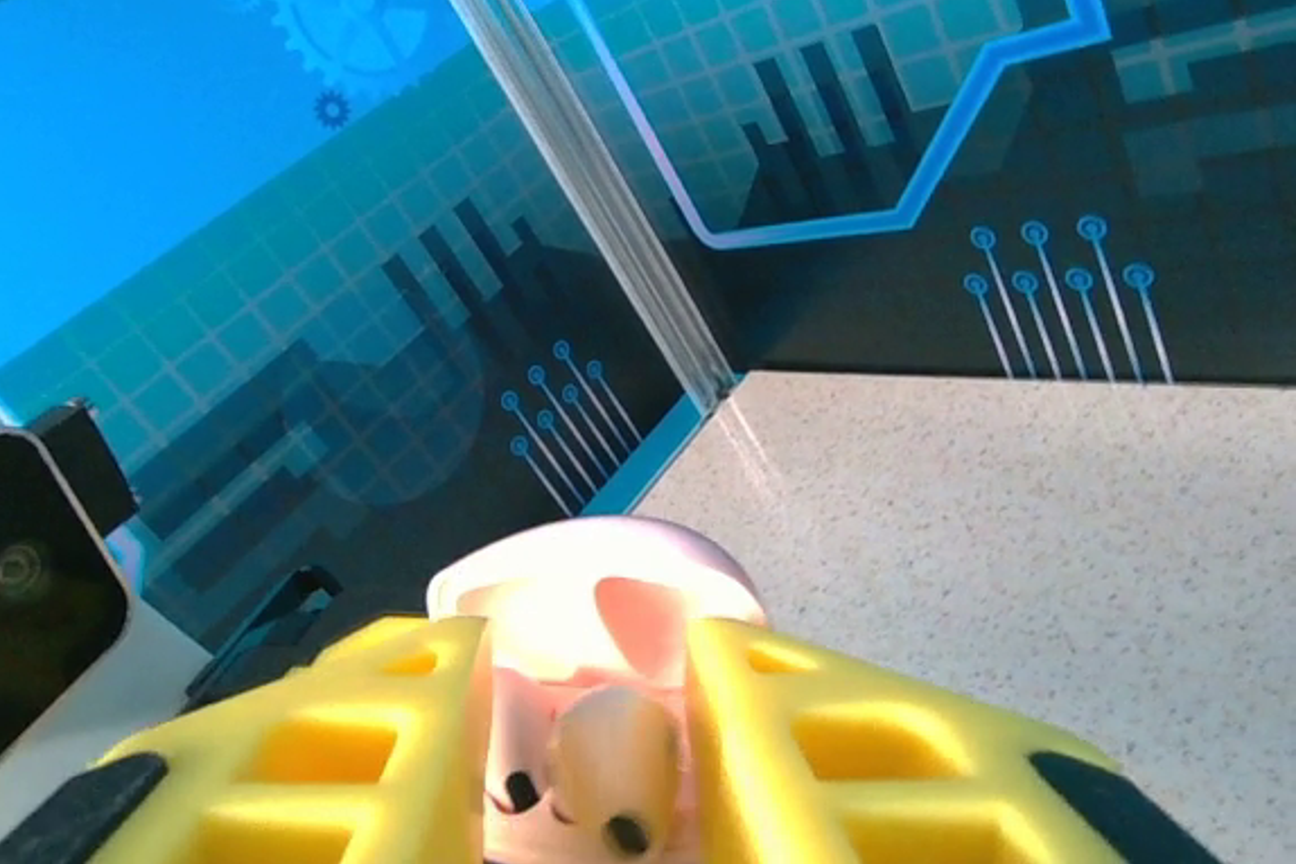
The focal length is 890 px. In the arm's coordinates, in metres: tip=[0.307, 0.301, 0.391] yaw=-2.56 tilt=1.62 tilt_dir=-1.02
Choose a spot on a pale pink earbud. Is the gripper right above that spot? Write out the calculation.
Pale pink earbud: at (613, 761)
Where the gripper would land: (633, 720)
Offset right in the image ≈ -0.002 m
Offset up in the image ≈ -0.003 m
Image right, in the arm's axes = (cos(yaw), sin(yaw)) = (cos(-2.56), sin(-2.56)) = (-0.836, -0.549)
Image up, in the arm's axes = (-sin(yaw), cos(yaw)) = (0.549, -0.836)
Move = offset right · image right + offset up · image up = -0.002 · (-0.836, -0.549) + (-0.003) · (0.549, -0.836) = (0.000, 0.004) m
Goal = tip + move = (0.307, 0.301) + (0.000, 0.004) = (0.307, 0.305) m
Distance to move = √(0.000² + 0.004²) = 0.004 m
Lined up (within 0.02 m)? 0.004 < 0.02, so yes
